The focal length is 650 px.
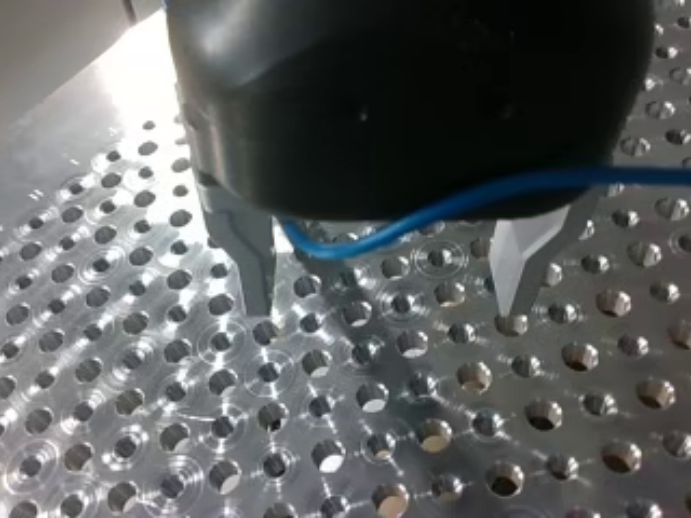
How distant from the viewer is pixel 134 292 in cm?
21.9

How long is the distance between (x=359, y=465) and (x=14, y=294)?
139 millimetres

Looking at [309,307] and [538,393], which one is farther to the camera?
[309,307]

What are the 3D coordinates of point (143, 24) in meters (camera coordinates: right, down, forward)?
(-0.097, -0.113, 0.320)

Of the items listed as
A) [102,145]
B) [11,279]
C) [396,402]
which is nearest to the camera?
[396,402]

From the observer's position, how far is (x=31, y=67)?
32.6 centimetres

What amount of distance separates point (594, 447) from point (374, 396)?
0.188ft

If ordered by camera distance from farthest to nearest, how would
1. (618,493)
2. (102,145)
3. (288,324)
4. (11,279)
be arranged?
1. (102,145)
2. (11,279)
3. (288,324)
4. (618,493)

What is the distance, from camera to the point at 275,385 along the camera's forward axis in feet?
0.62

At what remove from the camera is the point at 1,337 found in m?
0.22

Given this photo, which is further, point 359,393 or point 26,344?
point 26,344

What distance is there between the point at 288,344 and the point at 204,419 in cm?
3.2

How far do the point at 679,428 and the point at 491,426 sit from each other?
0.04 meters

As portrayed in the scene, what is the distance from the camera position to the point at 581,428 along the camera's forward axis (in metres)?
0.17

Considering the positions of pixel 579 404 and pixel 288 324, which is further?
pixel 288 324

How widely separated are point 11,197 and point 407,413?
183mm

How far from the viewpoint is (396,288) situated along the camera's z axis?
0.20 m

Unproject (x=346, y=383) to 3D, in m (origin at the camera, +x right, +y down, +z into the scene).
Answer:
(0.000, 0.035, 0.184)

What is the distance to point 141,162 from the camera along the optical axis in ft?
0.85

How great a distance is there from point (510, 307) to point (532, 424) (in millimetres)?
32

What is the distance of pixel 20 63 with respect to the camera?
0.33 metres

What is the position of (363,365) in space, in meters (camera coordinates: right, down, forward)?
(0.005, 0.031, 0.186)

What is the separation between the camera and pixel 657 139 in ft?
0.72
